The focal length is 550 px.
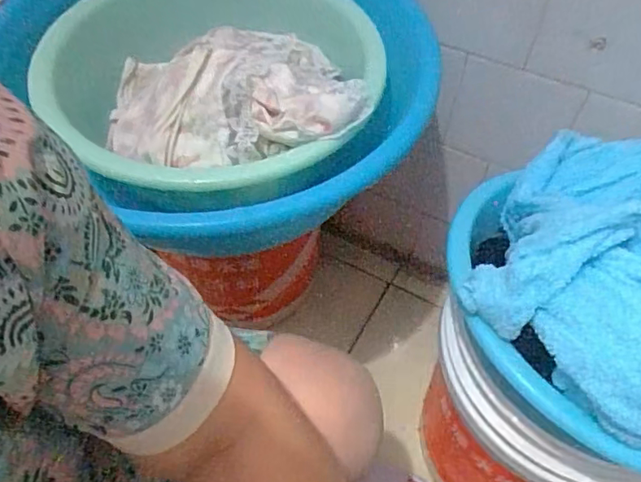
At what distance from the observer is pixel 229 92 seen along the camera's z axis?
50.3 cm

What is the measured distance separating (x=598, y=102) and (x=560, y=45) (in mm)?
91

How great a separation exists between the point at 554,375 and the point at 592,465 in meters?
0.133

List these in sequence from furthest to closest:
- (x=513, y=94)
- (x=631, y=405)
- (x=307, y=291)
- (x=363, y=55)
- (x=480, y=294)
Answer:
(x=307, y=291) → (x=513, y=94) → (x=363, y=55) → (x=480, y=294) → (x=631, y=405)

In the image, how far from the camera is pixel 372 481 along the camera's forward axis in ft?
2.543

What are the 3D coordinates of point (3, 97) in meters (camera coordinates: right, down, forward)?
(-0.126, -0.057, 0.219)

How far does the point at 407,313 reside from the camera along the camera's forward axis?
1.017m

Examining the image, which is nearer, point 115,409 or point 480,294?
point 115,409

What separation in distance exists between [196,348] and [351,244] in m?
0.763

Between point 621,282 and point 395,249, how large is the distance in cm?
64.0

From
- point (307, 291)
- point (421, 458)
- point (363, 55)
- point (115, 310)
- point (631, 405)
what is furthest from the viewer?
point (307, 291)

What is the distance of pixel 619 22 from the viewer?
60.7cm

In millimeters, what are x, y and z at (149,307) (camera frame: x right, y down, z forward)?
(-84, 33, 269)

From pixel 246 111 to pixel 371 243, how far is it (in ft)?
1.842

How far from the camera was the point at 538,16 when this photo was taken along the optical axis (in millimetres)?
649

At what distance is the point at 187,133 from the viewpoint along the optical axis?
1.693ft

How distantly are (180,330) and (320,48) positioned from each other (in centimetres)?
48.4

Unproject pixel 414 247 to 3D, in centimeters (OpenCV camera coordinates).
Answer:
(17.2, 1.1, 100.3)

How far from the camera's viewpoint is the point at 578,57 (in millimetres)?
652

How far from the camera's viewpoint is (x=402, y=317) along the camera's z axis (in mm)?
1020

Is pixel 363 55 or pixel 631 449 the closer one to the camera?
pixel 631 449

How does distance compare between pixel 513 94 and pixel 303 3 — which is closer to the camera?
pixel 303 3

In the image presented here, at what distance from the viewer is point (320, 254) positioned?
1060 mm
